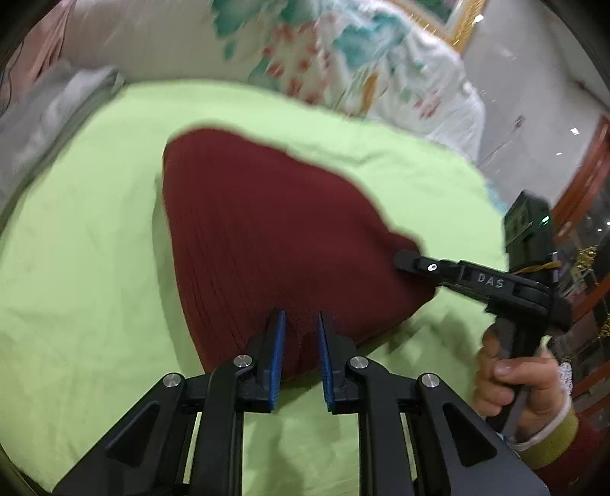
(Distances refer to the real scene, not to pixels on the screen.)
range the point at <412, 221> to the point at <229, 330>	13.5in
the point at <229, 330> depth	4.7in
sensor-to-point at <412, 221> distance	14.0in
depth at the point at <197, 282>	5.1in
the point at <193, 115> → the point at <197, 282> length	13.5in
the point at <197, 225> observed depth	5.7in
